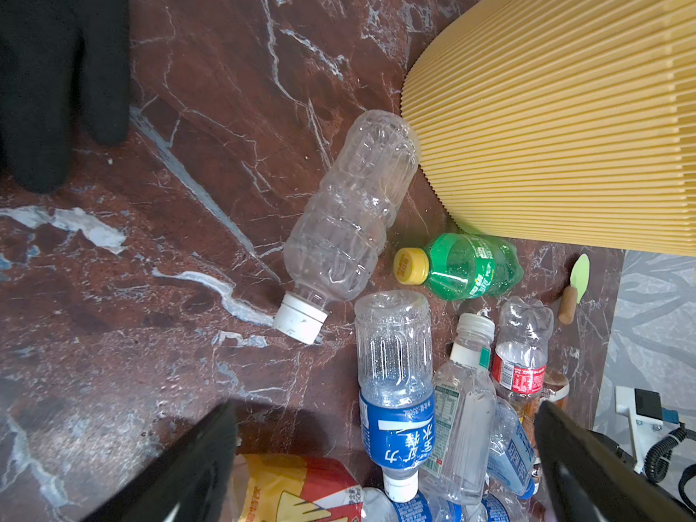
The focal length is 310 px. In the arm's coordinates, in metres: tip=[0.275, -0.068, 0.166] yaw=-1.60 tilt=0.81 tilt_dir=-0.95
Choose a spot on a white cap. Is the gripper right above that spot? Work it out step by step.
White cap: pixel (299, 321)
Spot straight below the gripper: (235, 321)
Error right in the image ≈ 0.026 m
Error up in the image ≈ 0.004 m
Image right, in the arm's axes = (cos(yaw), sin(yaw)) = (cos(-1.60), sin(-1.60)) = (-0.029, -1.000)
Image up, in the arm's axes = (-sin(yaw), cos(yaw)) = (1.000, -0.029)
Move = error right × image right + error up × image up = 0.026 × (-0.029, -1.000) + 0.004 × (1.000, -0.029) = (0.003, -0.026) m
Goal = tip + move = (0.275, -0.068) + (0.003, -0.026) = (0.278, -0.094) m
Length of the move = √(0.003² + (-0.026)²) = 0.026 m
Lined up (within 0.02 m)? 0.026 ≥ 0.02, so no
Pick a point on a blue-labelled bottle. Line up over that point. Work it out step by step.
Blue-labelled bottle: pixel (394, 338)
Spot straight below the gripper: (235, 321)
Error right in the image ≈ 0.098 m
Error up in the image ≈ -0.018 m
Image right, in the arm's axes = (cos(yaw), sin(yaw)) = (cos(-1.60), sin(-1.60)) = (-0.029, -1.000)
Image up, in the arm's axes = (-sin(yaw), cos(yaw)) = (1.000, -0.029)
Move = error right × image right + error up × image up = 0.098 × (-0.029, -1.000) + (-0.018) × (1.000, -0.029) = (-0.021, -0.097) m
Goal = tip + move = (0.275, -0.068) + (-0.021, -0.097) = (0.254, -0.165) m
Length of the move = √((-0.021)² + (-0.097)²) = 0.099 m
Lined up to begin with (within 0.02 m)? 0.099 ≥ 0.02, so no
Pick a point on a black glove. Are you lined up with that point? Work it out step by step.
Black glove: pixel (53, 16)
Spot straight below the gripper: (235, 321)
Error right in the image ≈ -0.083 m
Error up in the image ≈ 0.151 m
Image right, in the arm's axes = (cos(yaw), sin(yaw)) = (cos(-1.60), sin(-1.60)) = (-0.029, -1.000)
Image up, in the arm's axes = (-sin(yaw), cos(yaw)) = (1.000, -0.029)
Move = error right × image right + error up × image up = -0.083 × (-0.029, -1.000) + 0.151 × (1.000, -0.029) = (0.153, 0.079) m
Goal = tip + move = (0.275, -0.068) + (0.153, 0.079) = (0.428, 0.011) m
Length of the move = √(0.153² + 0.079²) = 0.172 m
Lined up (within 0.02 m)? 0.172 ≥ 0.02, so no
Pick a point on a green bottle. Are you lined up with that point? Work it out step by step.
Green bottle: pixel (467, 265)
Spot straight below the gripper: (235, 321)
Error right in the image ≈ 0.178 m
Error up in the image ≈ 0.030 m
Image right, in the arm's axes = (cos(yaw), sin(yaw)) = (cos(-1.60), sin(-1.60)) = (-0.029, -1.000)
Image up, in the arm's axes = (-sin(yaw), cos(yaw)) = (1.000, -0.029)
Move = error right × image right + error up × image up = 0.178 × (-0.029, -1.000) + 0.030 × (1.000, -0.029) = (0.025, -0.179) m
Goal = tip + move = (0.275, -0.068) + (0.025, -0.179) = (0.300, -0.247) m
Length of the move = √(0.025² + (-0.179)²) = 0.181 m
Lined up (within 0.02 m)? 0.181 ≥ 0.02, so no
